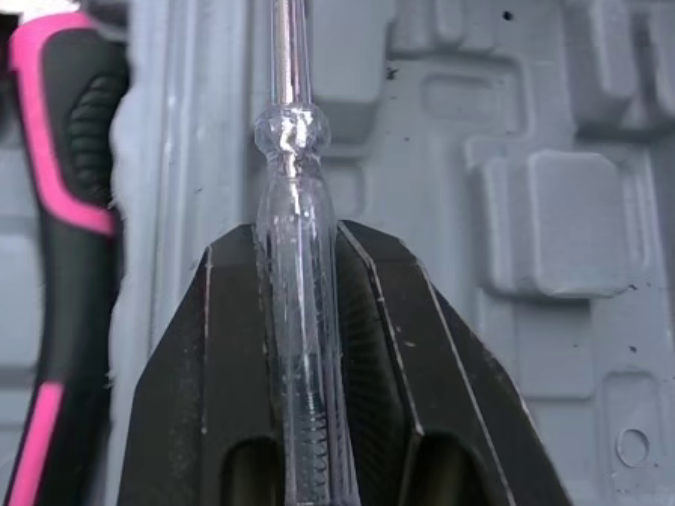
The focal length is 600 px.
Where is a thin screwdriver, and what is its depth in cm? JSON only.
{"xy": [293, 216], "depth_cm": 9.4}
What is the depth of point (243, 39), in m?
0.115
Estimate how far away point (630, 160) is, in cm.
13.9
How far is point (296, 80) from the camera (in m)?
0.109
